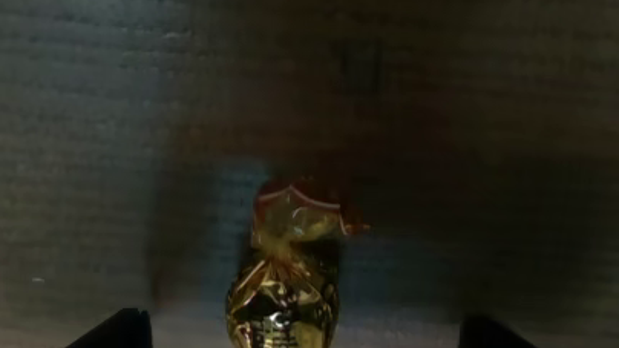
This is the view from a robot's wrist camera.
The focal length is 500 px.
Operator: Depth reading at pixel x=126, y=51? Reply in plain English.
Robot: 0.08 m or so.
Operator: depth from camera for pixel x=75, y=160
Reply in plain English.
Robot: Estimated at 0.09 m.
Operator: Work out how far pixel x=75, y=160 is from pixel x=216, y=23. Reply in plain English.
Robot: Straight line: 0.04 m.
Operator: How far off is pixel x=152, y=311 from whoever took this picture? Reply in plain English.
Robot: 0.10 m or so.
Operator: How far from the camera would you say pixel x=216, y=23 is? Reply in plain English.
Robot: About 0.08 m.
Operator: the depth at pixel x=581, y=169? Reply in plain English.
Robot: Maybe 0.09 m.
Operator: Say the depth of pixel x=287, y=135. Reply in plain English.
Robot: Somewhere near 0.08 m.
